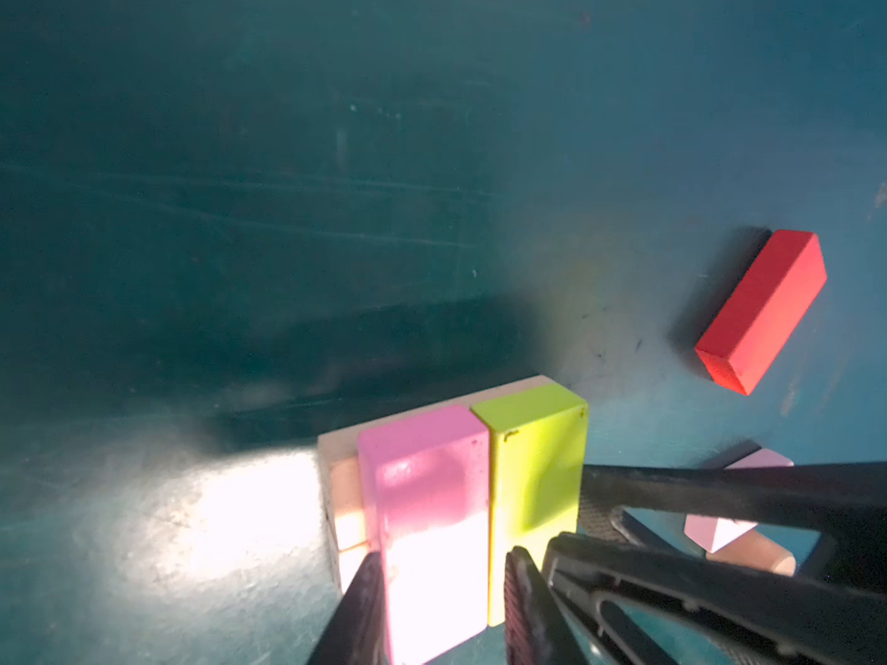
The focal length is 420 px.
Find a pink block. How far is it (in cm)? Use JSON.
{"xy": [424, 456], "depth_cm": 9.5}
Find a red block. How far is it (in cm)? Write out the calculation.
Pixel: (738, 346)
Edges: (736, 287), (794, 328)
Span in pixels = √((794 − 736)² + (328 − 287)²) = 71 px
Actual span ≈ 3.1 cm
Distance from the camera = focal length × actual span / span in pixels = 420 × 3.1 / 71 = 18.3 cm
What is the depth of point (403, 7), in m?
0.10
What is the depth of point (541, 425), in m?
0.11
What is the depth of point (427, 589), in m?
0.10
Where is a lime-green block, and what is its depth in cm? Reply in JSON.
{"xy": [537, 420], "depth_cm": 10.7}
